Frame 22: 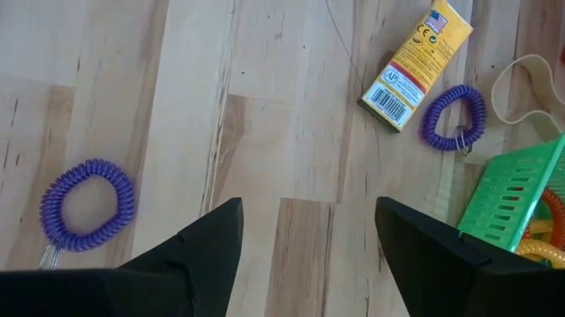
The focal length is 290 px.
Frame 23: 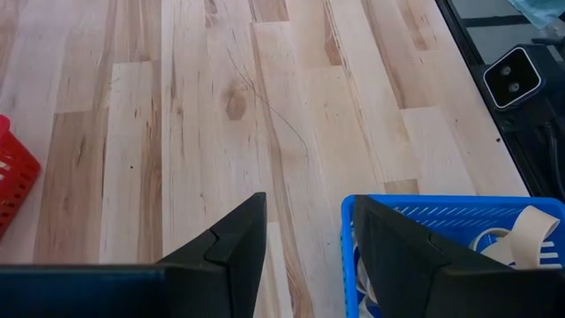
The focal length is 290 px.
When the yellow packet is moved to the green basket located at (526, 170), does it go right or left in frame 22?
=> Right
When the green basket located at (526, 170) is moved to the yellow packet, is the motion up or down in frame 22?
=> Up
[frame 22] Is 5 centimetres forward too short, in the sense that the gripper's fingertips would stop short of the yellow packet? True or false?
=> True
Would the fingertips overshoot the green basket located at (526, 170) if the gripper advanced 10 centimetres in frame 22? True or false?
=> True
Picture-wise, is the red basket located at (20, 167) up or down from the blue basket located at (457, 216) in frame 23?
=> Up
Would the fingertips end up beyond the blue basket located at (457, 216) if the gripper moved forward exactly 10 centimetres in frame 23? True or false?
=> True
